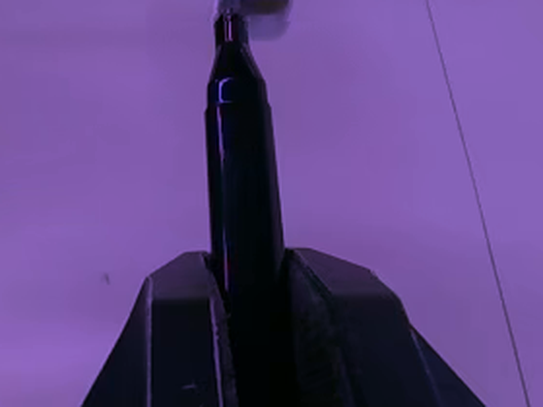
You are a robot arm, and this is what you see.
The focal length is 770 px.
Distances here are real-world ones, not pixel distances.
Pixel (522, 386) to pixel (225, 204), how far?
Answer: That's roughly 206 mm.
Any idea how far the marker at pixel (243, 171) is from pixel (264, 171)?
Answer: The distance is about 3 mm.
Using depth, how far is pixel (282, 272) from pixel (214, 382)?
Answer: About 29 mm apart.
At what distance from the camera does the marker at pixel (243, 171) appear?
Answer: 101 mm or so.
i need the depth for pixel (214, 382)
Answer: 67 mm or so.
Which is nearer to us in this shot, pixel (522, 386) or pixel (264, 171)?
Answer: Pixel (264, 171) is in front.
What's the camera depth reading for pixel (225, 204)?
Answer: It's roughly 100 mm from the lens.
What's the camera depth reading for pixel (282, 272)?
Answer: 95 mm.
